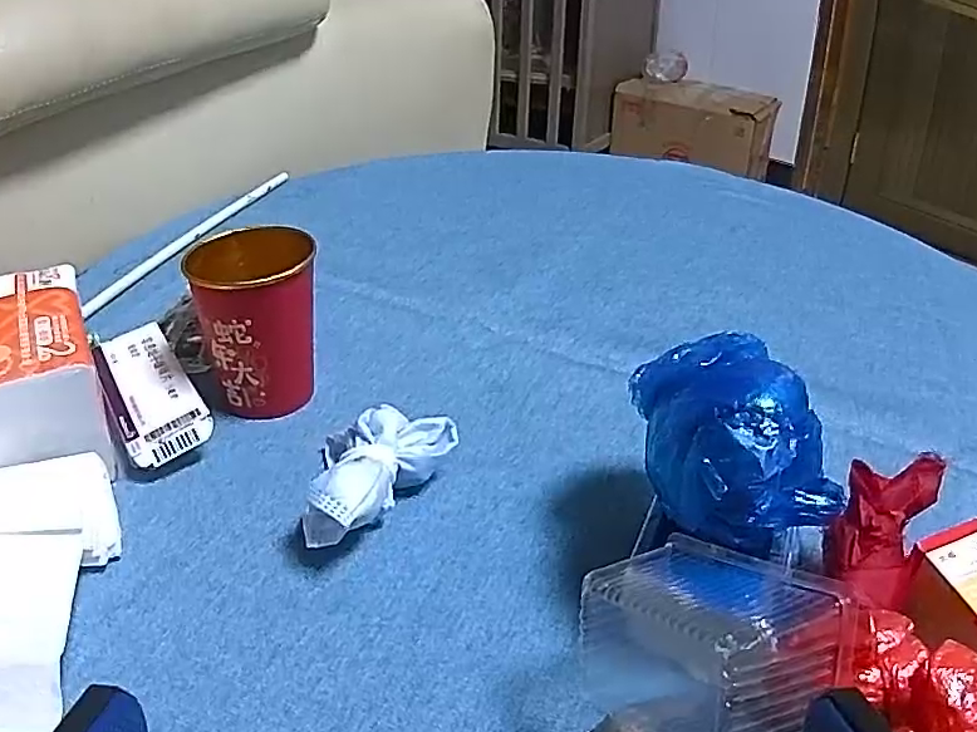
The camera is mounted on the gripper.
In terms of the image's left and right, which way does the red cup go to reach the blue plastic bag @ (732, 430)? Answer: Right
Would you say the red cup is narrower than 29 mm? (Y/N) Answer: N
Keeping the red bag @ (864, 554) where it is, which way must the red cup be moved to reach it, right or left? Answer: Right
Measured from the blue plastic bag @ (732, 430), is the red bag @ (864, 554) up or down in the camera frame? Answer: Down
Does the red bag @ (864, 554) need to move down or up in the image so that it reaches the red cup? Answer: Up
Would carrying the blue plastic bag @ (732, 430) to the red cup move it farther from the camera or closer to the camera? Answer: Farther
